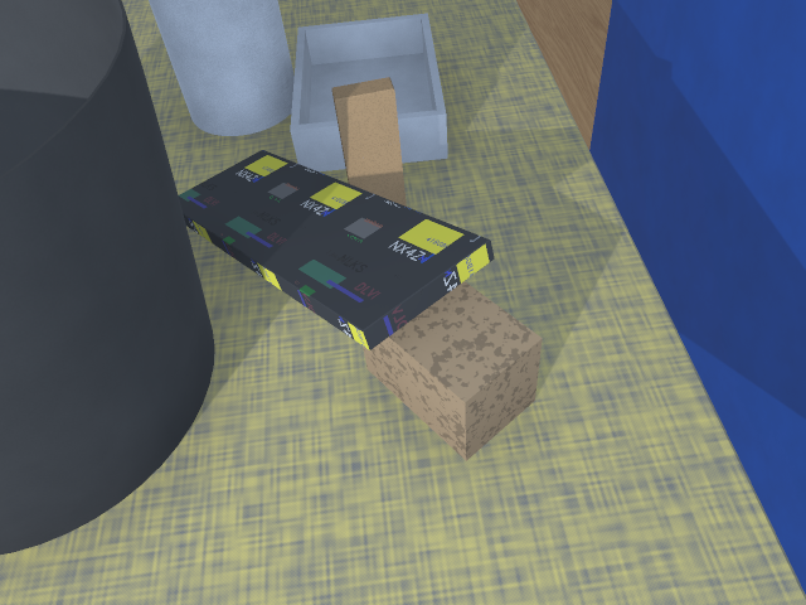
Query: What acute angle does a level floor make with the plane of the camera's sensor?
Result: 41 deg
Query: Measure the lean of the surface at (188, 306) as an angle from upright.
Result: 7 deg
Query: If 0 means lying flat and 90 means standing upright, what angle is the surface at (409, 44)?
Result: 90 deg
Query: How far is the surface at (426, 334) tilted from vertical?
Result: 90 deg
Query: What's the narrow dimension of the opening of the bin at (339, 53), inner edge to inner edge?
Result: 92 mm
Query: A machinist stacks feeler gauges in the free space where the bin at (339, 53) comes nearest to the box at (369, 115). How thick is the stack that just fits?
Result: 36 mm
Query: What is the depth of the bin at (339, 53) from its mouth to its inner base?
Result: 30 mm
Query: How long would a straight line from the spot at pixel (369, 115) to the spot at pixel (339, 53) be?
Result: 198 mm
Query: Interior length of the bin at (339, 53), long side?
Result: 129 mm
